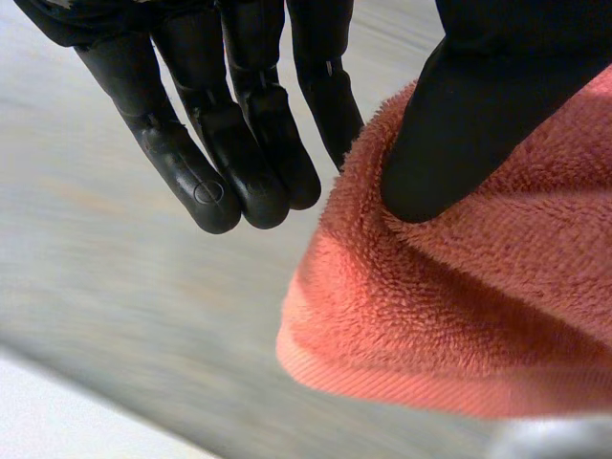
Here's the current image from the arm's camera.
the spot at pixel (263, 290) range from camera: 48 centimeters
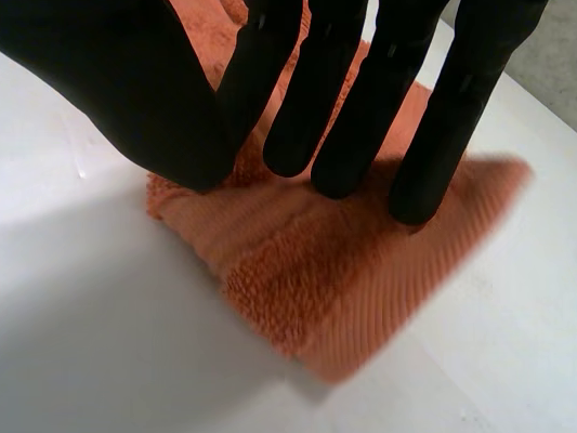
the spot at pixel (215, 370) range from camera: 12 centimeters
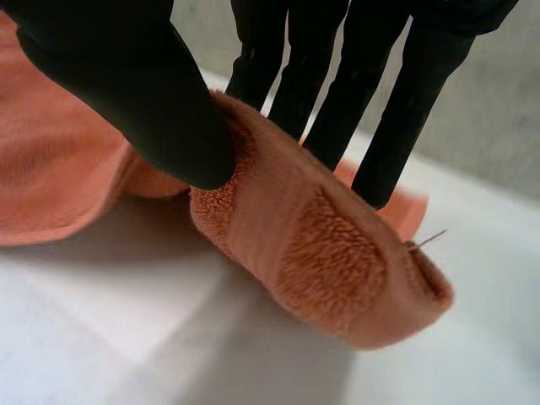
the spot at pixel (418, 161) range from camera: 55 centimeters
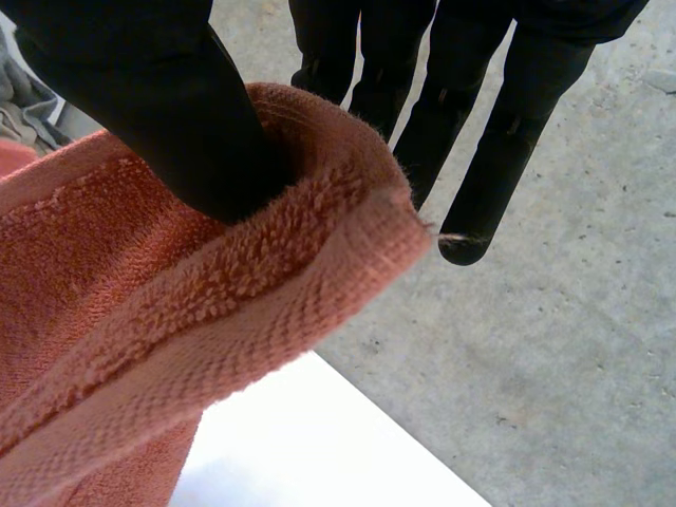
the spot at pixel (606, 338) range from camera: 53 centimeters
